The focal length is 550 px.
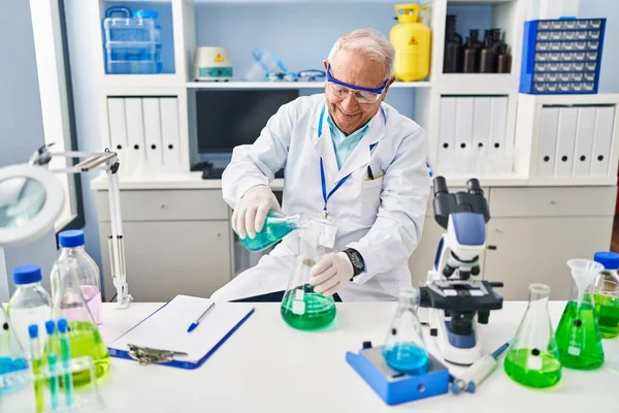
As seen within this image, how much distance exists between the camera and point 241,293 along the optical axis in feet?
5.46

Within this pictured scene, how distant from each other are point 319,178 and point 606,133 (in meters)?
1.79

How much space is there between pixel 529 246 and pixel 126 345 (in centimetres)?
230

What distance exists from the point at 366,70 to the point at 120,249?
0.78 metres

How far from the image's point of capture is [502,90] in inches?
111

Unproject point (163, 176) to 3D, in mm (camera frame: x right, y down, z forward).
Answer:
(-754, -157, 2844)

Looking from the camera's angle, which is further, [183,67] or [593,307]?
[183,67]

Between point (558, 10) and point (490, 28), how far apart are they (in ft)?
1.34

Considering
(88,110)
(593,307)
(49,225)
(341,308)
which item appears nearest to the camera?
(49,225)

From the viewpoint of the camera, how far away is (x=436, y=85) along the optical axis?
110 inches

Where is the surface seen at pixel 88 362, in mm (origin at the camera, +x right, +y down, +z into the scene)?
(-376, 266, 936)

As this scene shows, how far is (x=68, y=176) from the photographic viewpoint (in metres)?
3.06

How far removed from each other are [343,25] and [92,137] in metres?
1.56

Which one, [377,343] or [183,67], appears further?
[183,67]

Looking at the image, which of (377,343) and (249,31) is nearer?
(377,343)

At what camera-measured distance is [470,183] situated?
114 centimetres

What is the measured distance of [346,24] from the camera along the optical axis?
10.1ft

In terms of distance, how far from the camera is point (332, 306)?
1230 mm

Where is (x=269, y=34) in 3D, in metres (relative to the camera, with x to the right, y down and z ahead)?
(-0.22, -0.96, 3.07)

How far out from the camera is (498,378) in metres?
1.01

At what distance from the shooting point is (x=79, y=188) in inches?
125

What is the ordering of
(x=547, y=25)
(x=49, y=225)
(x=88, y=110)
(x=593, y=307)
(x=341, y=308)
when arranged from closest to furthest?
(x=49, y=225) < (x=593, y=307) < (x=341, y=308) < (x=547, y=25) < (x=88, y=110)

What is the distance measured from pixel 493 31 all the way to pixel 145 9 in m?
1.85
